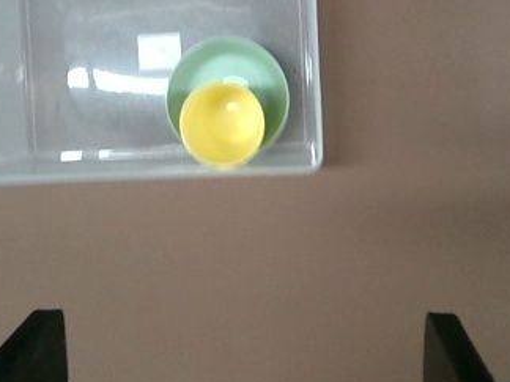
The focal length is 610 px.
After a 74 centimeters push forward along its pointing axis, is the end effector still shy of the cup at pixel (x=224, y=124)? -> No.
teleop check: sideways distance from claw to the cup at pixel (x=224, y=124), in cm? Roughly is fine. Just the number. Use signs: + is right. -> -4
